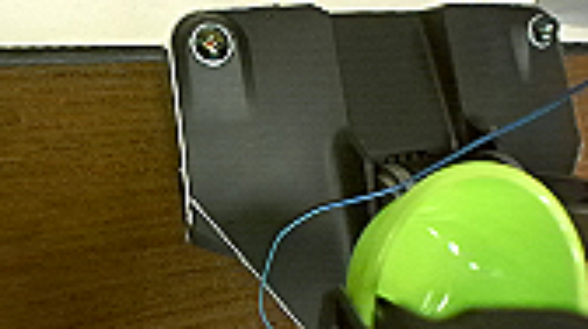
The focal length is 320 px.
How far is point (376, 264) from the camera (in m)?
0.14
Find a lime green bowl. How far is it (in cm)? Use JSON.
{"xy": [467, 246], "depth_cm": 15.6}
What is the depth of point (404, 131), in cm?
49.9
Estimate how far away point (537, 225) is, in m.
0.14
